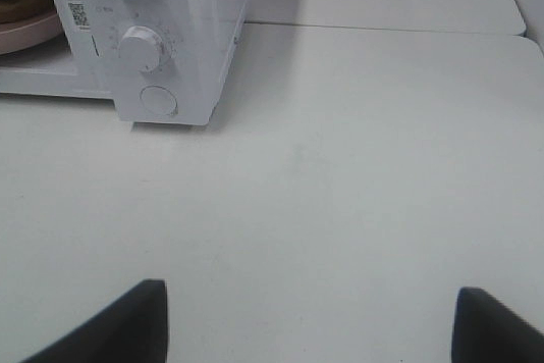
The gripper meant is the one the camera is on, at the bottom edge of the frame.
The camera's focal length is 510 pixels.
Input: how far do I still have to push forward to be even with the round knob @ (141,47)
I need it in mm. Use a full sentence.
Output: Ignoring sideways offset, the round knob @ (141,47) is ahead of the fingertips along the tool axis by 371 millimeters.
Input: For alignment with the round knob @ (141,47), what lateral step should the arm take (mm)? Use a full sentence.
Output: Centering the tool tip on the round knob @ (141,47) calls for a sideways translation of 151 millimeters to the left.
Input: How much should the hand move up or down, in its own frame, to line up with the round knob @ (141,47) (mm)? Use a full sentence.
Output: Relative to where the jaws point in the wrist view, the round knob @ (141,47) is 31 millimeters up.
